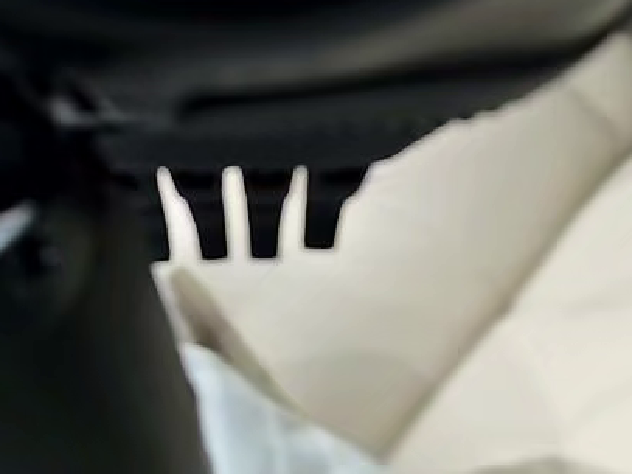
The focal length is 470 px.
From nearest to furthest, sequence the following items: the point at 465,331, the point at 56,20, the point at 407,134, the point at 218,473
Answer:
the point at 56,20 → the point at 407,134 → the point at 218,473 → the point at 465,331

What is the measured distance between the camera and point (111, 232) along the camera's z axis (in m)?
0.06

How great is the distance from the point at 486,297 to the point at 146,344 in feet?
1.20

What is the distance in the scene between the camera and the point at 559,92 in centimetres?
44.1

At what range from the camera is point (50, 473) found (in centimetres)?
5.9

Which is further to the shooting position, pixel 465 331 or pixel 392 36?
pixel 465 331

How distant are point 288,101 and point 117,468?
0.188 ft

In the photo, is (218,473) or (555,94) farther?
(555,94)

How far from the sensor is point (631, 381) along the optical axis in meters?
0.28

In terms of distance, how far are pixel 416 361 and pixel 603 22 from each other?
337mm

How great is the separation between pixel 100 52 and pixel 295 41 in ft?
0.07

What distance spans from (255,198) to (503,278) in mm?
325

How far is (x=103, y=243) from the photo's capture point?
0.06 meters

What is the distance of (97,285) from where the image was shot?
0.184 ft

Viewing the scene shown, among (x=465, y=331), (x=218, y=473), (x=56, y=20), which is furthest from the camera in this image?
(x=465, y=331)

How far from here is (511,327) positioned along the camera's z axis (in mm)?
376

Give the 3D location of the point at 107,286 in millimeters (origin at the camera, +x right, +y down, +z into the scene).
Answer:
(-27, 6, 58)

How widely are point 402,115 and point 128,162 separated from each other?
40 millimetres

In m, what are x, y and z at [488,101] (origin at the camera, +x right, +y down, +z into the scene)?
(0.022, -0.017, 0.064)

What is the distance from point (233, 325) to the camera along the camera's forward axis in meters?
0.36

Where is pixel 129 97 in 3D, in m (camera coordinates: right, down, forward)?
(-0.022, -0.016, 0.054)

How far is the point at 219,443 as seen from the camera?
0.739 ft

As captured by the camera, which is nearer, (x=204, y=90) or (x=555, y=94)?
(x=204, y=90)
